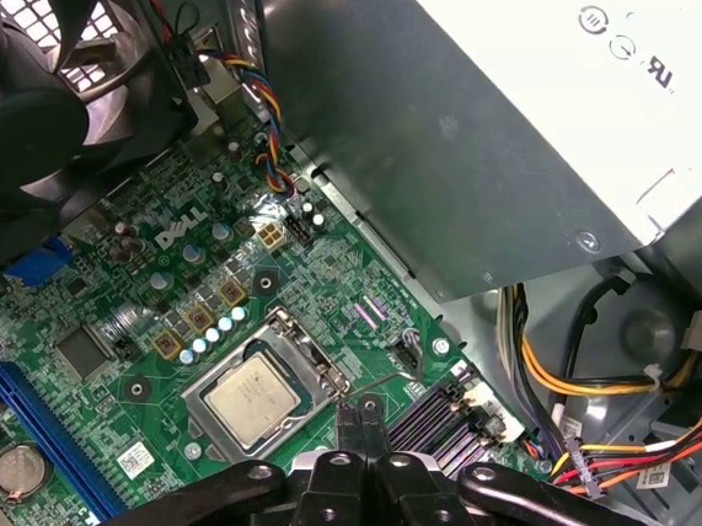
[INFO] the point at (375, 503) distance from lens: 11.0 cm
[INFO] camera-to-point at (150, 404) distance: 21.6 cm
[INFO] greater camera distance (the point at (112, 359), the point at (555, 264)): the point at (112, 359)
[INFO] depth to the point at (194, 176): 23.5 cm
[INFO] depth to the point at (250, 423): 21.4 cm
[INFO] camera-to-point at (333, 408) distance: 22.4 cm
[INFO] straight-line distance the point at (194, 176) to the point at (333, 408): 12.9 cm
